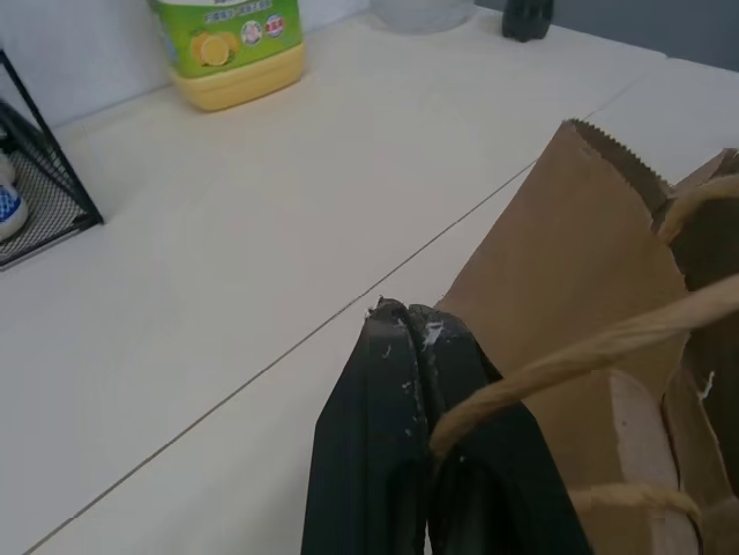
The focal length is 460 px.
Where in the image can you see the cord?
(577, 360)

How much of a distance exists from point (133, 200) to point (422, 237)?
0.257m

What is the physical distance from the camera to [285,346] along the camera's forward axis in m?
0.289

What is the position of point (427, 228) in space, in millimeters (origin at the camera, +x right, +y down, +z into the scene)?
(46, -39, 359)

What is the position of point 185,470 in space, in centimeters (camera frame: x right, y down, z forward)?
(-9.7, 10.2, 23.8)

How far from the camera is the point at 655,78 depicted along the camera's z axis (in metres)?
0.519

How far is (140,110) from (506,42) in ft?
1.564

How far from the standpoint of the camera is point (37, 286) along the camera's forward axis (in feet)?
1.102

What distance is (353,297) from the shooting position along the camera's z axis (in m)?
0.314

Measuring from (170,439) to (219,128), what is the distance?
13.61 inches

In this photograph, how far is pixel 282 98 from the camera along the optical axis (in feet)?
1.731

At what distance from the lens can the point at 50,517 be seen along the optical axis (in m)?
0.224

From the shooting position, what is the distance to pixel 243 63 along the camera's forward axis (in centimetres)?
48.4

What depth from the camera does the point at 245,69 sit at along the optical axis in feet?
1.607

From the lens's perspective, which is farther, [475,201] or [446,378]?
[475,201]

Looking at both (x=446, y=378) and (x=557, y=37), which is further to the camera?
(x=557, y=37)

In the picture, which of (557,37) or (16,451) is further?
(557,37)
